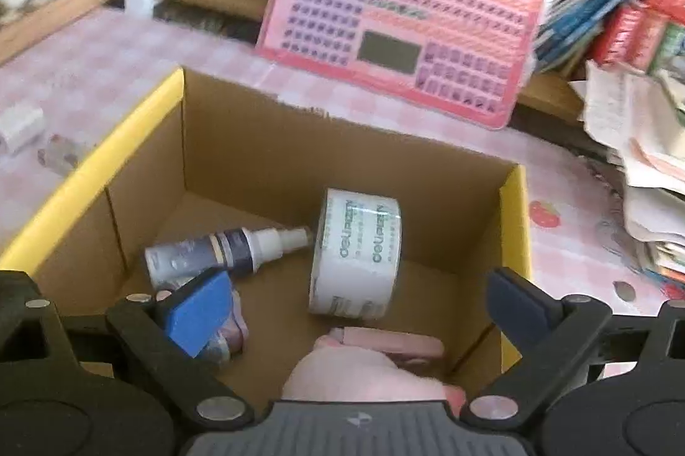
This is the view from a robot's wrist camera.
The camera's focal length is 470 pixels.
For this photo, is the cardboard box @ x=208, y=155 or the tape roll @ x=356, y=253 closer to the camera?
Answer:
the tape roll
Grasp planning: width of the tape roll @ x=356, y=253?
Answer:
approx. 49 millimetres
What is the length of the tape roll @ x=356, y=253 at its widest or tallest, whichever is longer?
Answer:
approx. 76 millimetres
